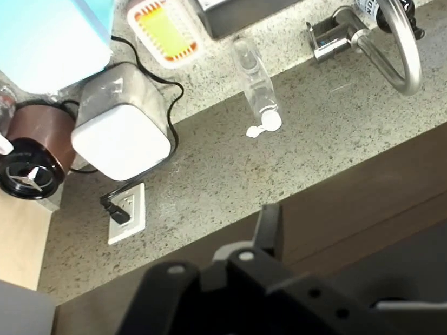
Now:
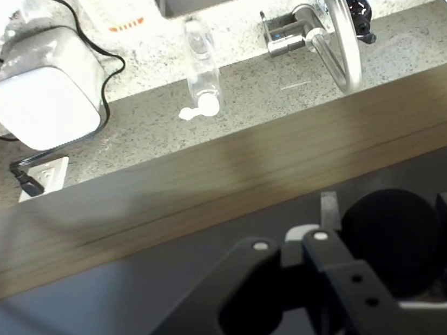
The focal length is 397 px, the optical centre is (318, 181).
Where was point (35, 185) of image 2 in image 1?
[122, 213]
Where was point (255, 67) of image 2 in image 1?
[302, 74]
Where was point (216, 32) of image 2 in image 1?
[262, 46]
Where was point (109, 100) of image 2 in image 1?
[172, 125]
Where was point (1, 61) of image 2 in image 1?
[76, 103]
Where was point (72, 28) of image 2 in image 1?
[132, 63]
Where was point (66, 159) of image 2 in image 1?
[143, 185]
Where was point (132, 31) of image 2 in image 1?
[187, 57]
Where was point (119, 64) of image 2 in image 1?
[178, 90]
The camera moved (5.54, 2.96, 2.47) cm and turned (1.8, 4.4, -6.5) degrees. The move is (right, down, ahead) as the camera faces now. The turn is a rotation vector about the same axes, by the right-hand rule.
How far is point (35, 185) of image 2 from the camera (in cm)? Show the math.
Match in image 1: (122, 213)
Lens distortion: small
With the camera's turn undone = (122, 213) rotated by (-1.8, -4.4, 6.5) degrees = (79, 202)
Parallax in x = 79 - 35 = 44 px
Pixels from centre = 79 - 318 = -239 px
Depth = (focal length × move right - pixels from centre × move ahead) / parallax = (397 × 5.54 - (-239) × 2.47) / 44 = (2199.38 - (-590.33)) / 44 = 2789.71 / 44 = 63.4 cm
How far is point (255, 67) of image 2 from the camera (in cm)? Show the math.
Match in image 1: (302, 74)
Lens distortion: small
With the camera's turn undone = (302, 74) rotated by (-1.8, -4.4, 6.5) degrees = (283, 84)
Parallax in x = 283 - 255 = 28 px
Pixels from centre = 283 - 318 = -35 px
Depth = (focal length × move right - pixels from centre × move ahead) / parallax = (397 × 5.54 - (-35) × 2.47) / 28 = (2199.38 - (-86.45)) / 28 = 2285.83 / 28 = 81.6 cm
